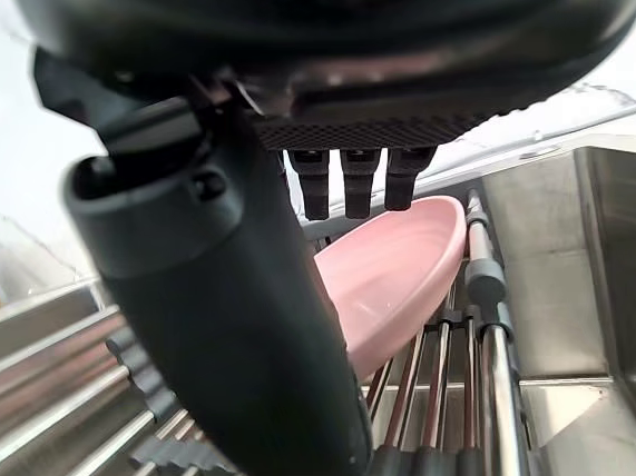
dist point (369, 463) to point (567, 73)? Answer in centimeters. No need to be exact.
9 cm
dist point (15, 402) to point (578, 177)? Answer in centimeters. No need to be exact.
39 cm
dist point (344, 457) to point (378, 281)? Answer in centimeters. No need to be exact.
18 cm
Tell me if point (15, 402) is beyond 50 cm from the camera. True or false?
false
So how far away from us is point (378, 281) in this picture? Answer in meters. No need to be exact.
0.24 m
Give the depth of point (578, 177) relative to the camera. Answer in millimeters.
227 mm
